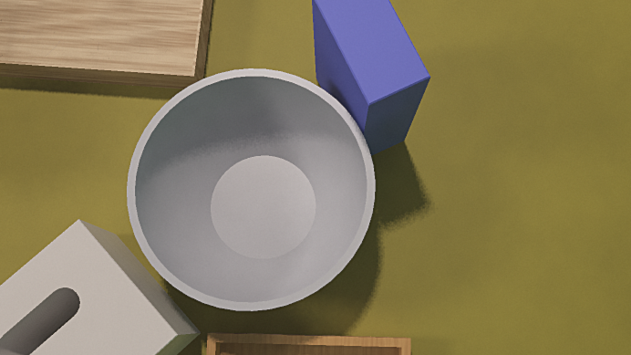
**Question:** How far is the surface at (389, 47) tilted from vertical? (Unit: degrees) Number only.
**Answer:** 90

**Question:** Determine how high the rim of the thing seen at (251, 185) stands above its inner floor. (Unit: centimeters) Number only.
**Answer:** 6

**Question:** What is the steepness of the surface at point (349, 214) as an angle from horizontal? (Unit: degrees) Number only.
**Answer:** 64

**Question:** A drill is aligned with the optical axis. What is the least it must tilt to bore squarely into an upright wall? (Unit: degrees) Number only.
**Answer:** 76

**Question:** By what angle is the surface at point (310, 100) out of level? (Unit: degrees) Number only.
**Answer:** 80

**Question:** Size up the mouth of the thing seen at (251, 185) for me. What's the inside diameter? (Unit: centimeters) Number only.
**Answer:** 14

